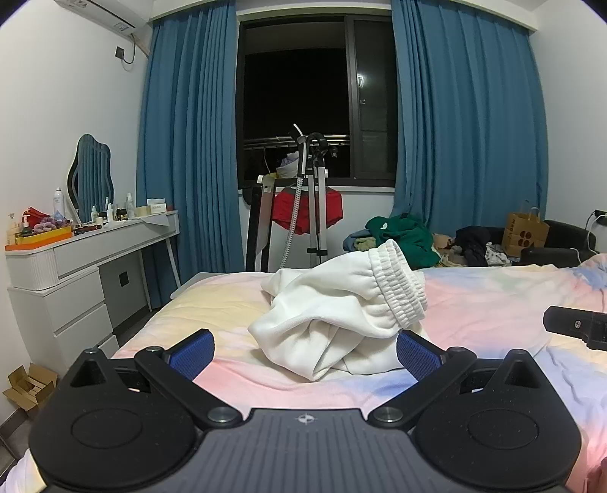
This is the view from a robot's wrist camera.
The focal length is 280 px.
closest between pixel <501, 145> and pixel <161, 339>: pixel <161, 339>
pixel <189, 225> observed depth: 2.1 meters
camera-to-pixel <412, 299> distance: 0.4 meters
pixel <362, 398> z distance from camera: 0.4 meters
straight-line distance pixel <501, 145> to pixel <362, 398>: 2.4 meters
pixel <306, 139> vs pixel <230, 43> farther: pixel <230, 43>
